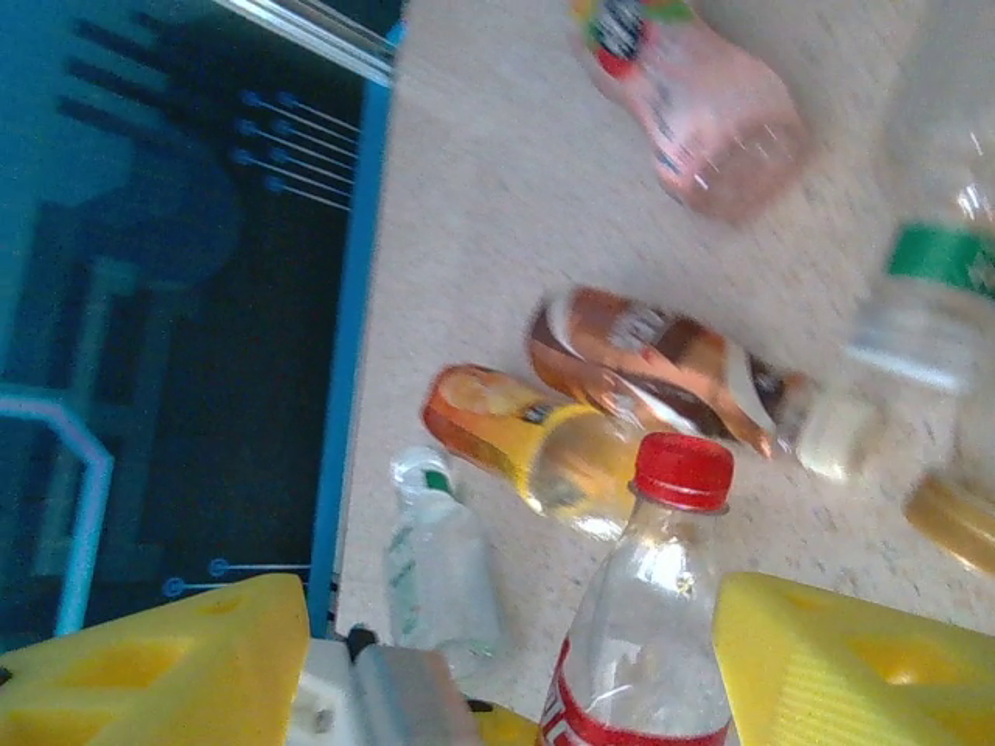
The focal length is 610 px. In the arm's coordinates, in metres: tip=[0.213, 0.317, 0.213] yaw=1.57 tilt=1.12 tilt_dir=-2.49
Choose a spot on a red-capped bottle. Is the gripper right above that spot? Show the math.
Red-capped bottle: at (653, 608)
Spot straight below the gripper: (963, 593)
Offset right in the picture: about -0.053 m
Offset up in the picture: about -0.003 m
Picture right, in the arm's axes = (cos(yaw), sin(yaw)) = (cos(1.57), sin(1.57)) = (0.001, 1.000)
Picture up, in the arm's axes = (-sin(yaw), cos(yaw)) = (-1.000, 0.001)
Move = offset right * picture right + offset up * picture up = -0.053 * (0.001, 1.000) + (-0.003) * (-1.000, 0.001) = (0.003, -0.053) m
Target = tip + move = (0.213, 0.317) + (0.003, -0.053) = (0.216, 0.264) m
Distance to move = sqrt(0.003^2 + (-0.053)^2) = 0.053 m
Lined up (within 0.02 m)? 0.053 >= 0.02, so no
